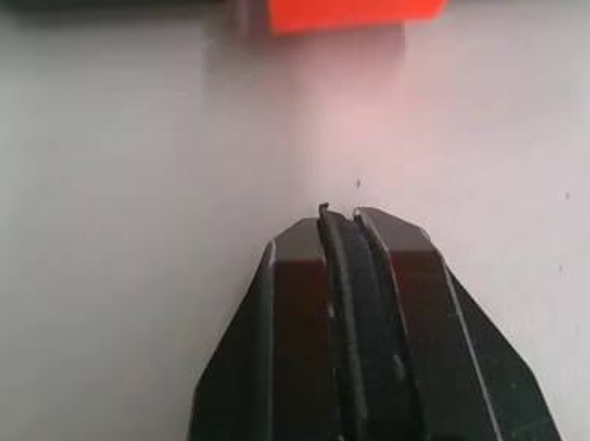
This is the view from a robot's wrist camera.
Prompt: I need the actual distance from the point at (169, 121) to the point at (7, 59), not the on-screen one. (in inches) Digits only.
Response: 1.3

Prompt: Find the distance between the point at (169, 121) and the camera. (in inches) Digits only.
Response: 4.3

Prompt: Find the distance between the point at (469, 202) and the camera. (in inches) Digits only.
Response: 4.1

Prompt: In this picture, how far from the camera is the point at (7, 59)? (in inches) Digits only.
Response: 4.4

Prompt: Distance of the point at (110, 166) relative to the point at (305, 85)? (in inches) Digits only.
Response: 1.5

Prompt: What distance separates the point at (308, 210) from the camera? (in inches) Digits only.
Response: 4.1

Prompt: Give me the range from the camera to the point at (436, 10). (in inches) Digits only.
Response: 3.6

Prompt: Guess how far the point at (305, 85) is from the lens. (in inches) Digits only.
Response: 4.4

